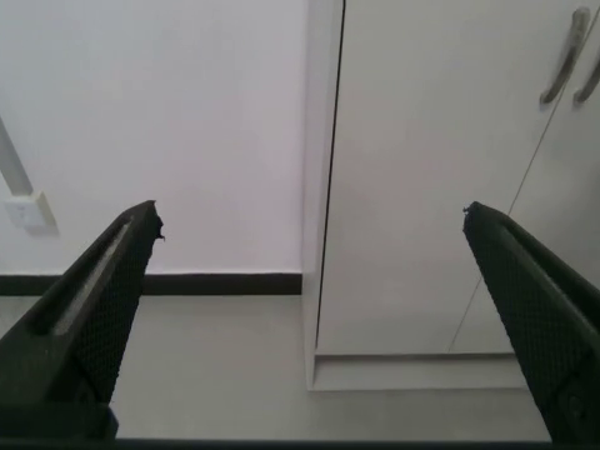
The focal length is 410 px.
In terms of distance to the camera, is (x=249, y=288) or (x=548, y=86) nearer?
(x=548, y=86)

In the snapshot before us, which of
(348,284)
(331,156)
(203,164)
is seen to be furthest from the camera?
(203,164)

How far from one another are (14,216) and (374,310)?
64.6cm

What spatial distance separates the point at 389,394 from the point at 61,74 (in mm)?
753

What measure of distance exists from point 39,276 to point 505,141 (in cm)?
86.1

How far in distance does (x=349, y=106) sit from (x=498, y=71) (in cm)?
13.8

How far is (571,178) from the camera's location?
1.503 feet

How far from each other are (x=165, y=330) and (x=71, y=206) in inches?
11.63

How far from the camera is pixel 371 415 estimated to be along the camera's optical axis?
0.705 metres

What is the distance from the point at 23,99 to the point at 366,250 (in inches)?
22.06

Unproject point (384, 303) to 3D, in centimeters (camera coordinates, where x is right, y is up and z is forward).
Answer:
(11.6, -10.9, 57.1)

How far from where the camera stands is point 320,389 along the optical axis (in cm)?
72.3

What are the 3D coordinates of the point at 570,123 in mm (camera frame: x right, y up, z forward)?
(270, 102, 417)

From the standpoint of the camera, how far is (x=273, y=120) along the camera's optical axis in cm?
64.7

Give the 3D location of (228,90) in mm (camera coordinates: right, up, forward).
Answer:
(-111, 204, 615)

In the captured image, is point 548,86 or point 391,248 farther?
point 391,248

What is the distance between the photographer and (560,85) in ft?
1.282

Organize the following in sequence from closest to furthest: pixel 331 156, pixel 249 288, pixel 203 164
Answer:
pixel 331 156
pixel 203 164
pixel 249 288

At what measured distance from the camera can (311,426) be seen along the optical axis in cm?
68.4

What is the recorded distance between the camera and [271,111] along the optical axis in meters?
0.639

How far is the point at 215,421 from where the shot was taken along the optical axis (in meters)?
0.680

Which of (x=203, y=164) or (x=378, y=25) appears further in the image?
(x=203, y=164)

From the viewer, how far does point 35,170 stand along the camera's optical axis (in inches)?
26.34
